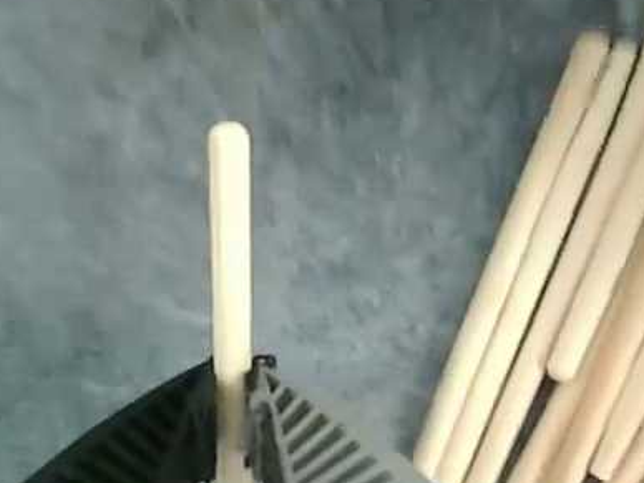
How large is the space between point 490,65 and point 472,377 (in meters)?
0.059

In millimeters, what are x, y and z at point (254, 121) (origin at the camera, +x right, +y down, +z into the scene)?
(-13, -23, 147)

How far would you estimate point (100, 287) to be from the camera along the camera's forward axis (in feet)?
0.511

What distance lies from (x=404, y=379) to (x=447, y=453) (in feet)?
0.056

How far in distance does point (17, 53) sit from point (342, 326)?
8.6 cm

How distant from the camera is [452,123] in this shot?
0.474 feet

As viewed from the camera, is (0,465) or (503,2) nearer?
(503,2)

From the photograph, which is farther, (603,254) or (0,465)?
(0,465)

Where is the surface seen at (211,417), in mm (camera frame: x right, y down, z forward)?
(-18, 29, 123)

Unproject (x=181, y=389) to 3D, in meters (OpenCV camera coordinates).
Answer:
(-0.022, 0.024, 0.118)

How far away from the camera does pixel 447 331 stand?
152 millimetres

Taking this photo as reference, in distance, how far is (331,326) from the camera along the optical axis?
0.503 feet

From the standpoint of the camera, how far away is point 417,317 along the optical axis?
15.2cm

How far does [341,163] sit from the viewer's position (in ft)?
0.483

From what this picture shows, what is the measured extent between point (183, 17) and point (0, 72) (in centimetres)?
4.0

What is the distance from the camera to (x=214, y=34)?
0.472 feet

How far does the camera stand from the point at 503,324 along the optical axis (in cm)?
14.6

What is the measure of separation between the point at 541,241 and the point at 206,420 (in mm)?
69

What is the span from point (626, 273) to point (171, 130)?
8.9cm

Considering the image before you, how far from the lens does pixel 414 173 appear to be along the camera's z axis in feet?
0.481

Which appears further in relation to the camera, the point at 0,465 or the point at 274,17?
the point at 0,465
